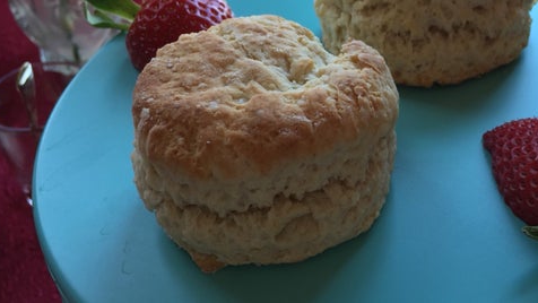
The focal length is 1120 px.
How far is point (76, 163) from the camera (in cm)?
29.9
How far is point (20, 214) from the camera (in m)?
0.373
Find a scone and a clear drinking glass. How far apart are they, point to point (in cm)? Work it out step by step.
Scone: pixel (262, 140), depth ≈ 25.2 cm
Clear drinking glass: pixel (24, 114), depth ≈ 39.0 cm
Difference across the image ≈ 9.6 cm
Depth difference = 39.0 − 25.2 = 13.8 cm
Total distance = √(difference across the image² + depth difference²) = √(9.6² + 13.8²) = 16.8 cm
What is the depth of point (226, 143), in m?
0.251
